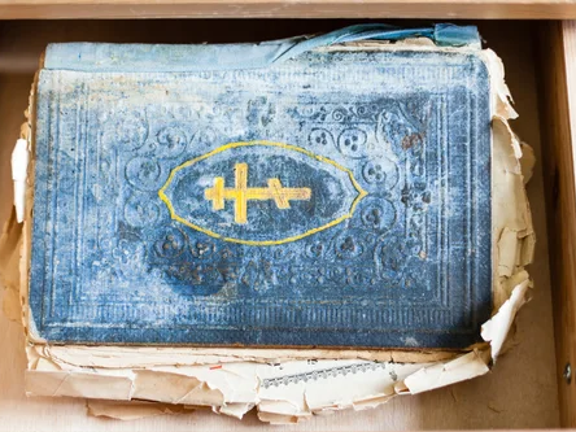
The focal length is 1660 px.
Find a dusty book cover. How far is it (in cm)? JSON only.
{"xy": [271, 223], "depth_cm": 88.8}
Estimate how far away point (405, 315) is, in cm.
88.1
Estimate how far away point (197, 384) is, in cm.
88.2
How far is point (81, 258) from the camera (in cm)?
88.7
